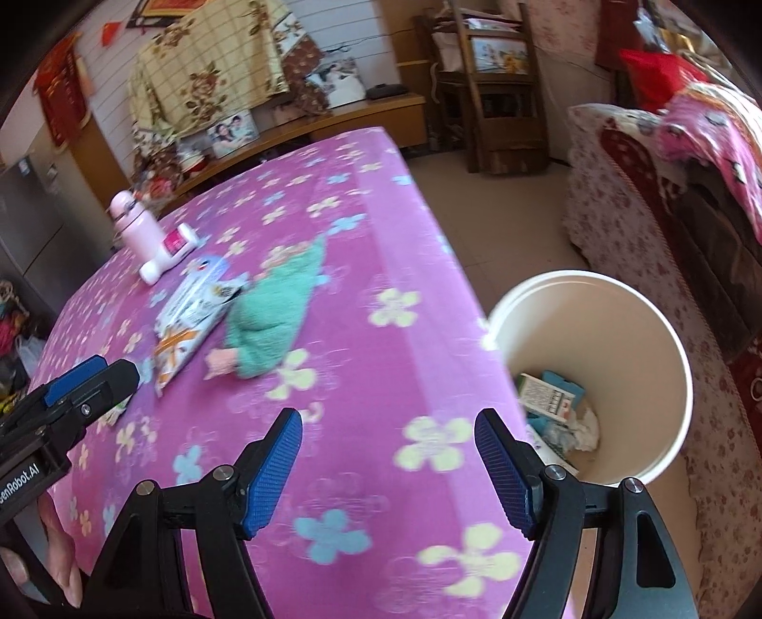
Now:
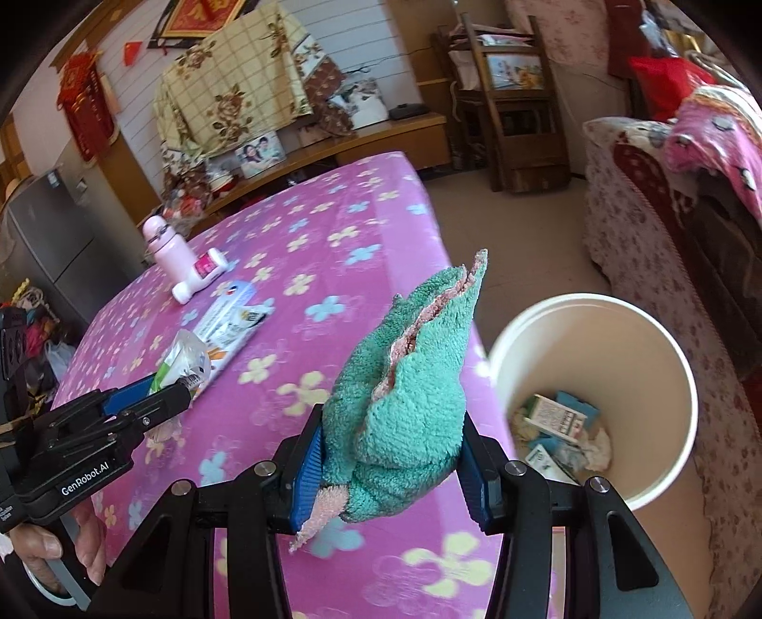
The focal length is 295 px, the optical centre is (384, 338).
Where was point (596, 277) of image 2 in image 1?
[575, 259]
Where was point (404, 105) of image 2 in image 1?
[382, 85]
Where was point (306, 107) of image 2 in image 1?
[283, 85]
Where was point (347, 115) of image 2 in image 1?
[324, 94]
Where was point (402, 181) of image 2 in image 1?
[384, 153]
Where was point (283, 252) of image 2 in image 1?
[257, 225]
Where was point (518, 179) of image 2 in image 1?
[496, 161]
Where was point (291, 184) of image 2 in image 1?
[263, 161]
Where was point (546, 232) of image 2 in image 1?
[523, 214]
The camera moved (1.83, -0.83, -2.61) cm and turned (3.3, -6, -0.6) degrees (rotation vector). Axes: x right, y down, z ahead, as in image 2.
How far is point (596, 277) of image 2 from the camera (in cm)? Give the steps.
Match in image 1: (575, 259)
Lens distortion: too large to triangulate
Depth ≈ 74.9 cm
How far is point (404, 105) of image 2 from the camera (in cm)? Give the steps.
Match in image 1: (382, 85)
Lens distortion: too large to triangulate
Depth ≈ 124.2 cm
